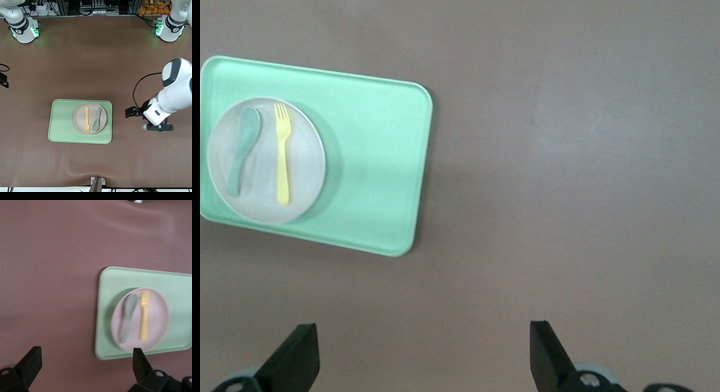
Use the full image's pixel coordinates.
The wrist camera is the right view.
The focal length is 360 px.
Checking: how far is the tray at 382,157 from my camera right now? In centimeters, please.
55.3
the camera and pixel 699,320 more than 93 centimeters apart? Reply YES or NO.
NO
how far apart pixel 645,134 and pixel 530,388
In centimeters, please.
42.4
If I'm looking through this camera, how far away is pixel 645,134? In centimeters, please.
51.5
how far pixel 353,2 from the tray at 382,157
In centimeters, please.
23.4
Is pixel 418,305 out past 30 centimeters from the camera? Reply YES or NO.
YES
